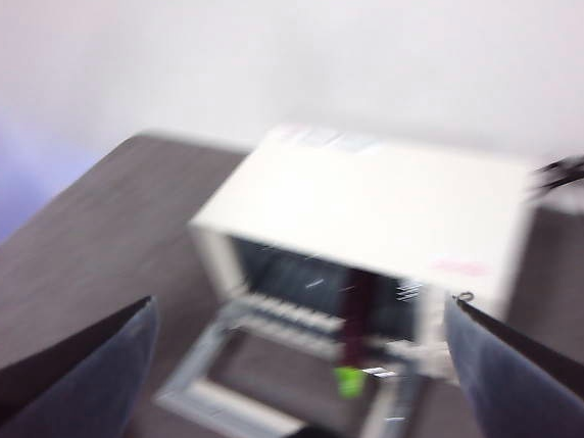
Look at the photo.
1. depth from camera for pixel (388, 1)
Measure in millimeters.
665 millimeters
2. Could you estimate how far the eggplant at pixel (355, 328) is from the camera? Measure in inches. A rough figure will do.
21 inches
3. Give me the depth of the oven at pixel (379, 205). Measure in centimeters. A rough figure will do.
53 centimeters
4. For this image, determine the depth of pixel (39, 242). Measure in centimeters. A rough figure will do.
89 centimeters
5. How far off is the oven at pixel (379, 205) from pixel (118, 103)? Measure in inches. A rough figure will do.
33 inches
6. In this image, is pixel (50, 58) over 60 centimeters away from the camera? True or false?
True
